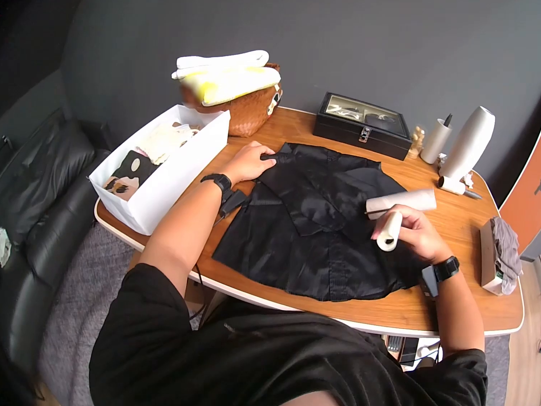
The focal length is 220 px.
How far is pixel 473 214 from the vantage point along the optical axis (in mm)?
490

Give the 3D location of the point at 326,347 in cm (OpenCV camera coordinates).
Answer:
(7.0, 20.3, 25.2)

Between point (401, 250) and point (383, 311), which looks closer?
point (383, 311)

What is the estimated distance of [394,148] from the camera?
63.4cm

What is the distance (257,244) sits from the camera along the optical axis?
43.1cm

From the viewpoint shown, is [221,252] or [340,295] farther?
[221,252]

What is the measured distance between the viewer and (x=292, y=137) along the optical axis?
0.672m

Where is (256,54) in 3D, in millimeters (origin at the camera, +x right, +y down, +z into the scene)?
(-55, -417, 526)

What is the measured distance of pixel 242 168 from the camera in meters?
0.514

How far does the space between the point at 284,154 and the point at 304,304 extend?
399 mm

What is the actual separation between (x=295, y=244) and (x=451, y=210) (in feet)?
1.636

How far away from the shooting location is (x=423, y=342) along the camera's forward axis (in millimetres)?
650

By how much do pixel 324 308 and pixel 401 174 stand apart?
46.6 centimetres

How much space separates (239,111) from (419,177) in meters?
0.590

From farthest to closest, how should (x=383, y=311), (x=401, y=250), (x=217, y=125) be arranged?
(x=217, y=125)
(x=401, y=250)
(x=383, y=311)

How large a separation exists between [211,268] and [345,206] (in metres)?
0.323

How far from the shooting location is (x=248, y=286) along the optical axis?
1.211 ft

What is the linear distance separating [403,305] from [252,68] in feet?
2.183

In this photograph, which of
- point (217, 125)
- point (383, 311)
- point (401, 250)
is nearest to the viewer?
point (383, 311)

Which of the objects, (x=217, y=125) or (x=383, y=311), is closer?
(x=383, y=311)

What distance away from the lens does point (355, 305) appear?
351 millimetres

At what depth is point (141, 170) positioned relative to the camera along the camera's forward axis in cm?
47.5

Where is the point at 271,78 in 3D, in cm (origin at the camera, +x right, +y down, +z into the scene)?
(-0.7, -33.6, 53.1)
